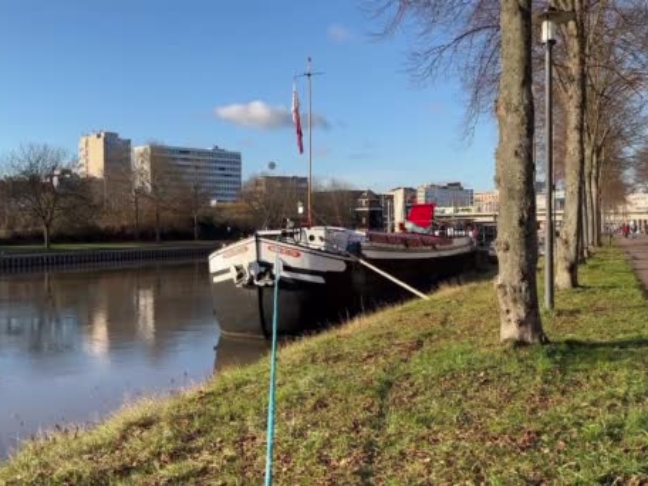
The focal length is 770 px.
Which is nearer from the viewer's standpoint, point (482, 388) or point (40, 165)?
point (482, 388)

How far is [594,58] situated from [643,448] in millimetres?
20372

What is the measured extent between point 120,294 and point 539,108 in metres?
19.0

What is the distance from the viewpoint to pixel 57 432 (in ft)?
27.3

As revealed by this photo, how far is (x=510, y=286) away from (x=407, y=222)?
95.0ft

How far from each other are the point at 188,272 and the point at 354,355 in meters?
42.4

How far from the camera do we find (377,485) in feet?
15.8

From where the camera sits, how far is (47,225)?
7141 cm

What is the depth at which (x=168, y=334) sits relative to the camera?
2026 centimetres

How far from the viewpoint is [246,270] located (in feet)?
60.1

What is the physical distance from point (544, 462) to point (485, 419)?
3.39 ft

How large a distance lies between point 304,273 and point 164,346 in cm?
377

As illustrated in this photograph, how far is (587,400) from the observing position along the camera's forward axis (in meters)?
6.36

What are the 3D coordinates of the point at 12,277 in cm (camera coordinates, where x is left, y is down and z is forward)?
(1909, 213, 4652)

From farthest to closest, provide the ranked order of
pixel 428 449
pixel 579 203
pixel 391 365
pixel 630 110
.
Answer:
pixel 630 110 > pixel 579 203 > pixel 391 365 > pixel 428 449

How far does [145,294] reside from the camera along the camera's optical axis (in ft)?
109

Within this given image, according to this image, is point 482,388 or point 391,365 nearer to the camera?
point 482,388

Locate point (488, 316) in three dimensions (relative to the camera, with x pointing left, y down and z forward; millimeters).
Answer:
(-2624, 1172, 12361)

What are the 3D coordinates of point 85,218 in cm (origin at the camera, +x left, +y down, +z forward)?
(2452, -256, 7851)

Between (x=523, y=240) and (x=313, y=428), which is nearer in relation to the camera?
(x=313, y=428)

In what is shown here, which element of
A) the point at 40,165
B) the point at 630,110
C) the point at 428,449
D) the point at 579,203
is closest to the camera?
the point at 428,449

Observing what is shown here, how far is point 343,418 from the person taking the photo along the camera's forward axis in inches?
250

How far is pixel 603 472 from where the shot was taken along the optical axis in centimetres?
471
